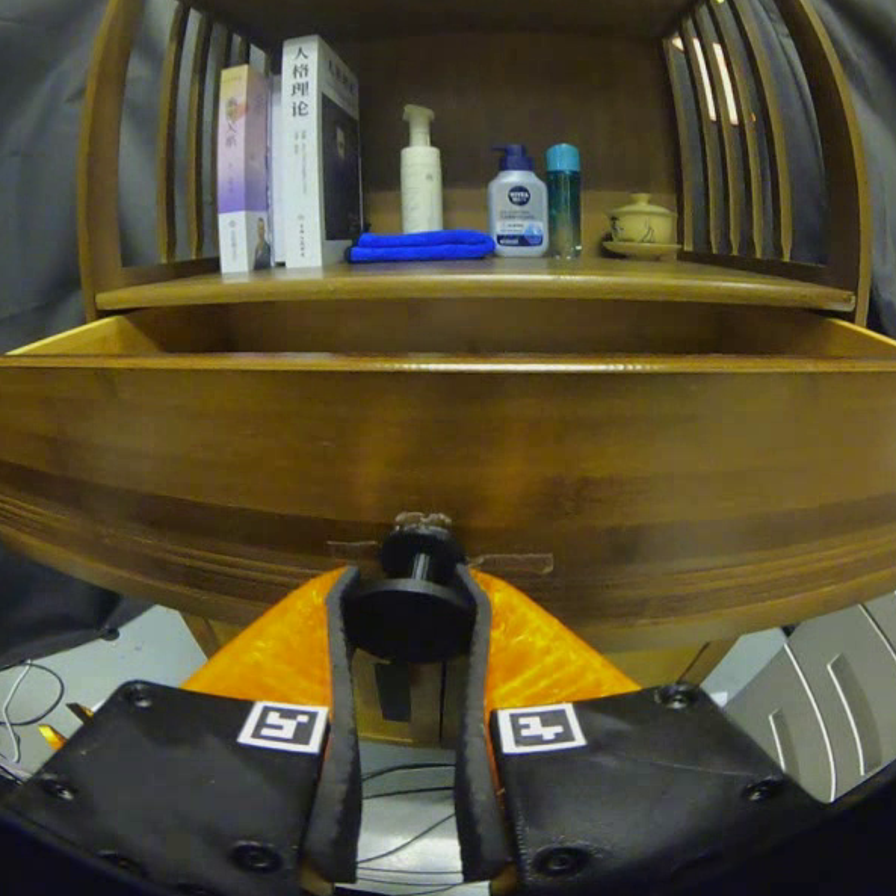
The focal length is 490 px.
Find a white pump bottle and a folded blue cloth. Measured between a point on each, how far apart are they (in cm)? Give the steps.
White pump bottle: at (419, 176), depth ~ 47.1 cm
Folded blue cloth: at (419, 251), depth ~ 43.7 cm
Offset in the image plane ~ 10.8 cm
Depth offset = 47.1 - 43.7 = 3.4 cm
Distance = sqrt(offset in the image plane**2 + depth offset**2) = sqrt(10.8**2 + 3.4**2) = 11.3 cm
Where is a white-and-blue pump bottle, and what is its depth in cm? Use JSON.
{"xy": [519, 203], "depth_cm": 46.0}
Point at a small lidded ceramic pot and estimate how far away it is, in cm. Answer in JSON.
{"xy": [642, 225], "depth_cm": 45.8}
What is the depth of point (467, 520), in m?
0.161
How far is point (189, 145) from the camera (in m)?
0.400
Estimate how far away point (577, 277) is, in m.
0.261
